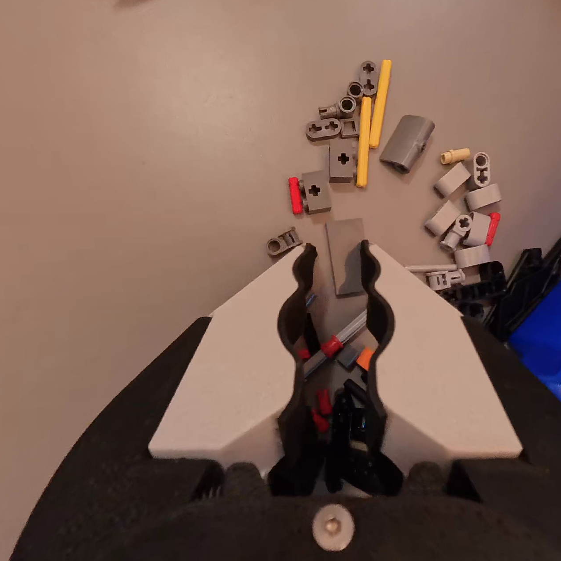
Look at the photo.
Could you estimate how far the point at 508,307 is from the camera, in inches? 5.6 inches
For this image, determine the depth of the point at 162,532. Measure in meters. 0.052 meters
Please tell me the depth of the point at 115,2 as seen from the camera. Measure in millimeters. 165 millimeters
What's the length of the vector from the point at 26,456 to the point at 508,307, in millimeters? 208 millimeters
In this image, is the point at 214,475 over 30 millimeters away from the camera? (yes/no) Yes
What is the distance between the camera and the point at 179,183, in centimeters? 16.1 centimeters
